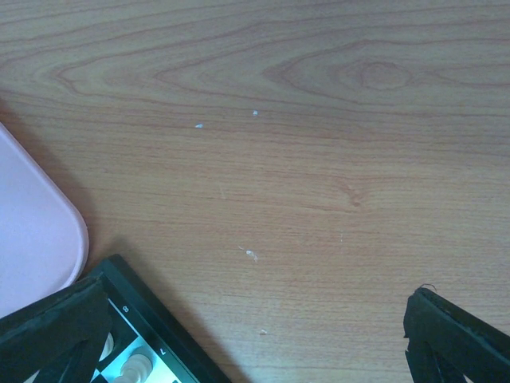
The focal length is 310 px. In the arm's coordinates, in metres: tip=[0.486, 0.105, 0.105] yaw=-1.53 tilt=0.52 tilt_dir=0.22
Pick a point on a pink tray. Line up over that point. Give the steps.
Pink tray: at (43, 229)
Spot straight below the gripper: (275, 257)
Offset right in the image ~ -0.149 m
Offset up in the image ~ 0.014 m
Image right, in the arm's axes = (cos(yaw), sin(yaw)) = (cos(-1.53), sin(-1.53)) = (0.041, -0.999)
Image up, in the arm's axes = (-sin(yaw), cos(yaw)) = (0.999, 0.041)
Move = offset right * image right + offset up * image up = -0.149 * (0.041, -0.999) + 0.014 * (0.999, 0.041) = (0.008, 0.149) m
New position = tip + move = (0.486, 0.105) + (0.008, 0.149) = (0.494, 0.254) m
Distance to move = sqrt(0.008**2 + 0.149**2) = 0.149 m
Lined up to begin with (within 0.02 m)? 0.149 >= 0.02, so no
